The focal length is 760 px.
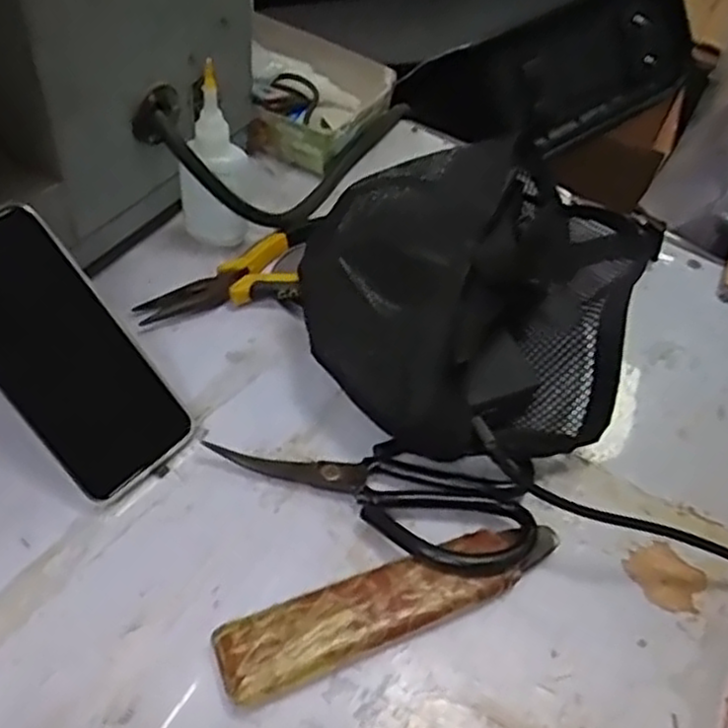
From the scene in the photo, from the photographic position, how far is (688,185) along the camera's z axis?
796 millimetres

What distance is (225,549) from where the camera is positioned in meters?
0.410

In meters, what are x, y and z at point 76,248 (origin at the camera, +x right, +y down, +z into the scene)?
(-0.186, -0.075, 0.490)

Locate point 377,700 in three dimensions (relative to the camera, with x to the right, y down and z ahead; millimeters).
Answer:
(6, 164, 370)

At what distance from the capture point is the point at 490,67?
35.33 inches

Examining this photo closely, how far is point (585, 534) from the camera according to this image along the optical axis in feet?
1.427

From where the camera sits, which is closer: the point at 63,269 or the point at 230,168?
the point at 63,269

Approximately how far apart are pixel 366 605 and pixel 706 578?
0.645 feet

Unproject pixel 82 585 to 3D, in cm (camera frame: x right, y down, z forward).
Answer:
(-14.5, 11.4, 39.0)

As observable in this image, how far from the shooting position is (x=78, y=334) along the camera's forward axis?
42.7 centimetres

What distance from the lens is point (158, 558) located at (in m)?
0.402

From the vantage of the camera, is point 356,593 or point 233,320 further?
point 233,320

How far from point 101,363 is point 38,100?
0.484ft

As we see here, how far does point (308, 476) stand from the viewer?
1.414 feet

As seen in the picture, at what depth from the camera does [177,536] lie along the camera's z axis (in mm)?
412

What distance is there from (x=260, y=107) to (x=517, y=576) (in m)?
0.405

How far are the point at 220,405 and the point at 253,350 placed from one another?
0.047m

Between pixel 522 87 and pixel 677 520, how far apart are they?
0.629m

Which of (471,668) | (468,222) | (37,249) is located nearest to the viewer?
(471,668)

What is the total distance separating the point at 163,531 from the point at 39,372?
10.8cm

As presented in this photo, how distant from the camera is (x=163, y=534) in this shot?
0.412 meters

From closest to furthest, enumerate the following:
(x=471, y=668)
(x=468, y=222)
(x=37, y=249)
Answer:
(x=471, y=668) → (x=37, y=249) → (x=468, y=222)
